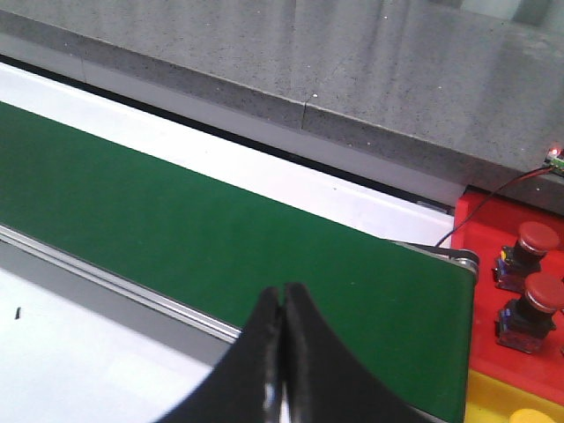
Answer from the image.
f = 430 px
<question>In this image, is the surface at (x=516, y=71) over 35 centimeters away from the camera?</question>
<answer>Yes.</answer>
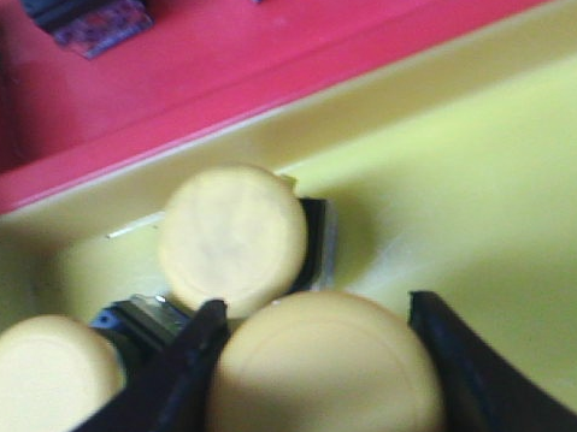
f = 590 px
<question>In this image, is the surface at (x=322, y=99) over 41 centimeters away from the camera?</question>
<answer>No.</answer>
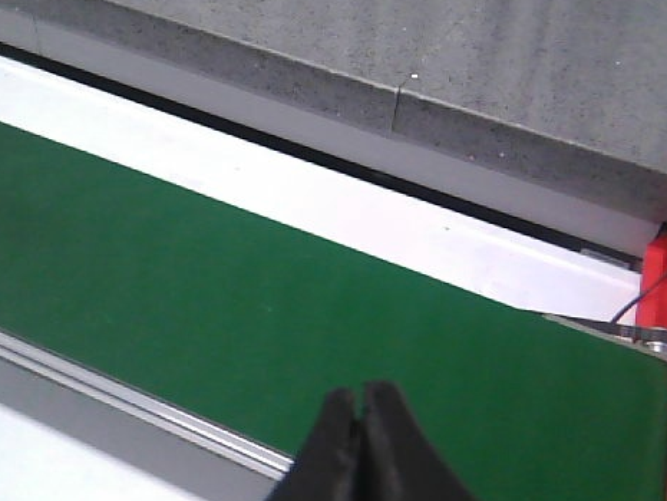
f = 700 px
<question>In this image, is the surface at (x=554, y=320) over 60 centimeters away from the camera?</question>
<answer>No.</answer>
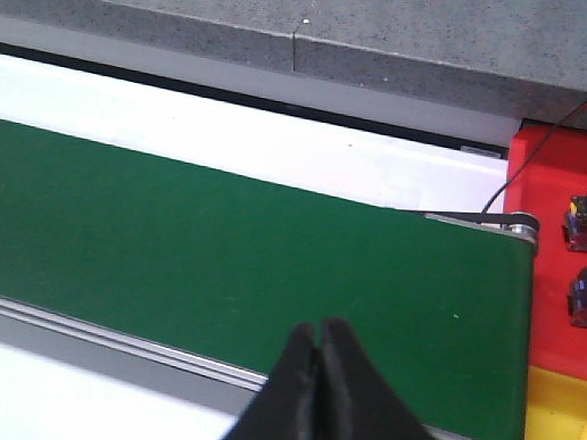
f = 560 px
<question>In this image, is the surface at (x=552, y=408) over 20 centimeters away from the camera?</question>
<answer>Yes.</answer>
